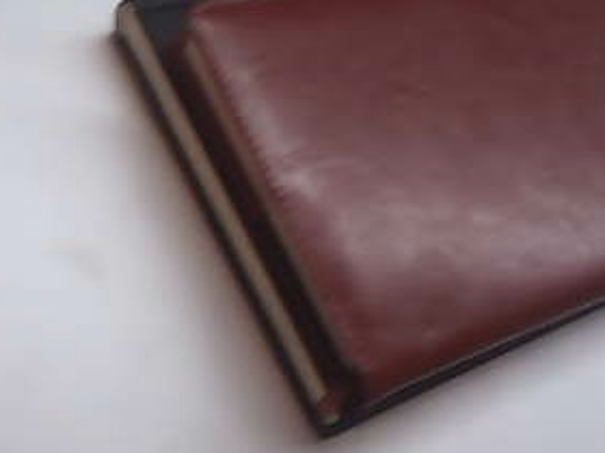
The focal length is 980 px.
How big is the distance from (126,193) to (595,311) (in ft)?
0.669

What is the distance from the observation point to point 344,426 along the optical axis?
34.6cm

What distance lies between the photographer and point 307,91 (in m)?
0.348

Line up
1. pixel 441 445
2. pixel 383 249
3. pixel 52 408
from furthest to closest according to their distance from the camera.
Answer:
pixel 441 445, pixel 383 249, pixel 52 408

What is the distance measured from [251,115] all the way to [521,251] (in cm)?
10.9

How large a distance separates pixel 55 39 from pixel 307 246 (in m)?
0.132

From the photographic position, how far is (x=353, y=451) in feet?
1.131

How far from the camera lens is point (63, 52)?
367 millimetres

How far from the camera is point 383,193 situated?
0.344m

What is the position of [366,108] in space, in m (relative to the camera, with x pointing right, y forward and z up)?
(0.023, 0.356, 0.043)

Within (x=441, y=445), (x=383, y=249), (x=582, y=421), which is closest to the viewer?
(x=383, y=249)

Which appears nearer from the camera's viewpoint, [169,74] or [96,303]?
[96,303]

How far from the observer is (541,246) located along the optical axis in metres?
0.363

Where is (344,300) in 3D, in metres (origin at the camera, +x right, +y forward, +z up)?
(0.014, 0.320, -0.024)

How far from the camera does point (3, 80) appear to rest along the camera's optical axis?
0.350 metres

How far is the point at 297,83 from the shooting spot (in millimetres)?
347

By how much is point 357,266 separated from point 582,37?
0.169m

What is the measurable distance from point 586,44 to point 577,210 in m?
0.086

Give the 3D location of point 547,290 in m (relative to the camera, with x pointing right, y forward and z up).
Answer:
(0.087, 0.357, -0.022)

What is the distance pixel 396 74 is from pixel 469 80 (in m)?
0.033

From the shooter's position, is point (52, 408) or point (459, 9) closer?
point (52, 408)

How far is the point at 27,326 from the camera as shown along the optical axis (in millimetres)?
315
